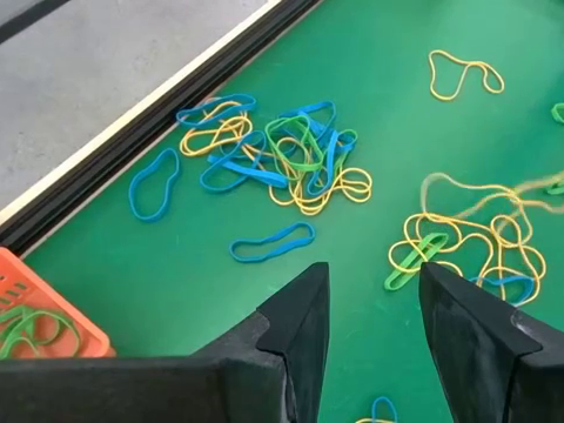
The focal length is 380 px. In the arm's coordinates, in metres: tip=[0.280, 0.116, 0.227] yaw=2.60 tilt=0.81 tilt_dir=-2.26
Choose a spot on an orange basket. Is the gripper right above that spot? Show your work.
Orange basket: at (0, 283)
Going straight down, the gripper lands at: (313, 357)
Error right in the image: about -0.232 m
Error up in the image: about 0.045 m
Image right, in the arm's axes = (cos(yaw), sin(yaw)) = (cos(2.60), sin(2.60)) = (-0.857, 0.516)
Image up, in the arm's axes = (-sin(yaw), cos(yaw)) = (-0.516, -0.857)
Move = error right * image right + error up * image up = -0.232 * (-0.857, 0.516) + 0.045 * (-0.516, -0.857) = (0.176, -0.158) m
New position = tip + move = (0.280, 0.116) + (0.176, -0.158) = (0.456, -0.042) m
Distance to move = sqrt(0.176^2 + (-0.158)^2) = 0.237 m
Lined up (within 0.02 m)? 0.237 >= 0.02, so no
